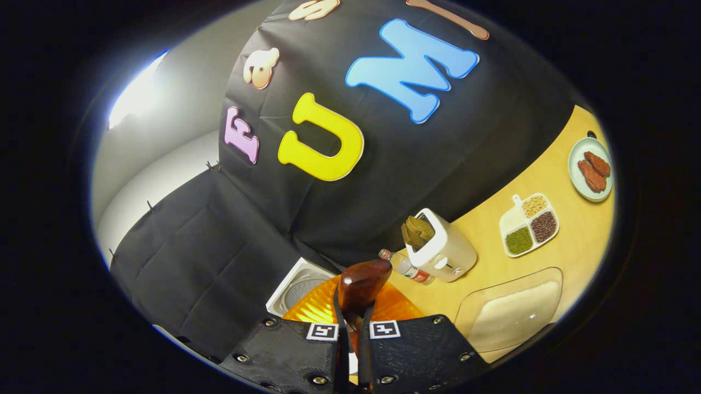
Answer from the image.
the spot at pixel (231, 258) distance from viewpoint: 0.84 m.
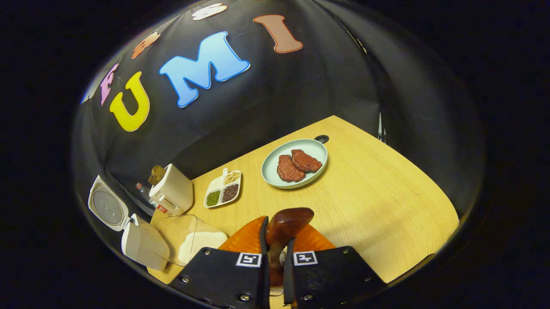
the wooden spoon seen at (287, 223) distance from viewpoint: 0.08 m.
